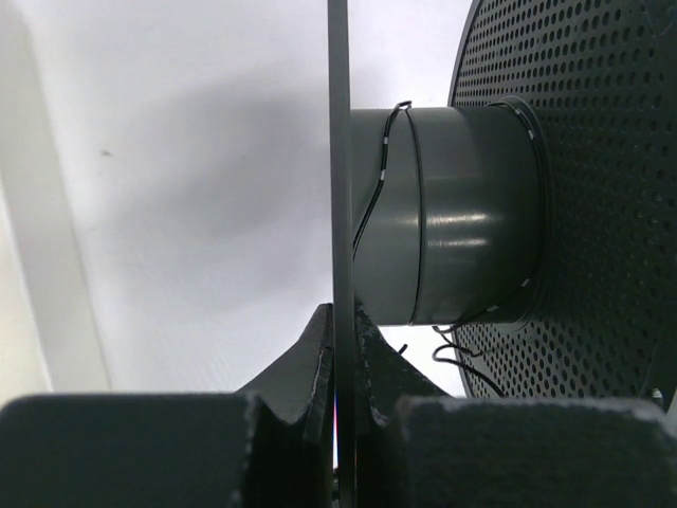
From the camera, how far is the upright spool near 586,212 in inches?
4.8

Would you say point 551,240 or point 275,343 is farther from the camera?
point 275,343

What's farther from the viewpoint: point 290,235 or point 530,32?
point 290,235

What distance is point 373,90 from the camera at in inches?
13.0

Guess how far point 390,62 is from the lens. (Unit: inches)
13.0

For the log: distance between the upright spool near 586,212 and point 290,235 in inches?
9.1

